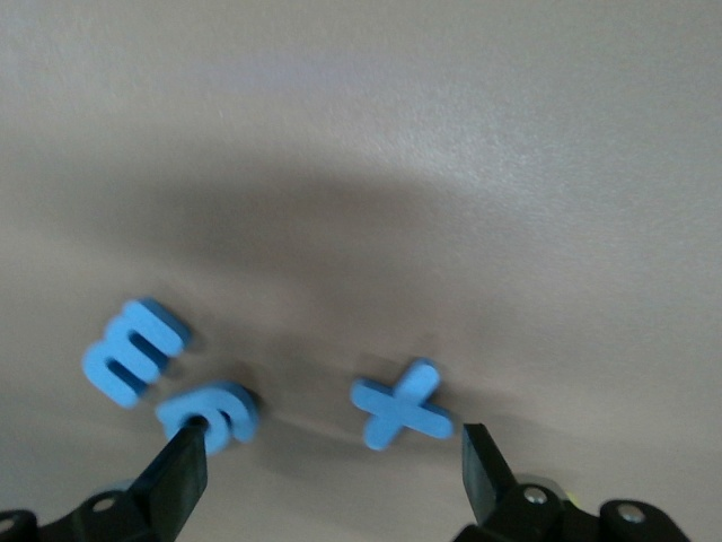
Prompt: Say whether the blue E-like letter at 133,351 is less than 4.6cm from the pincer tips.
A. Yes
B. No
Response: B. No

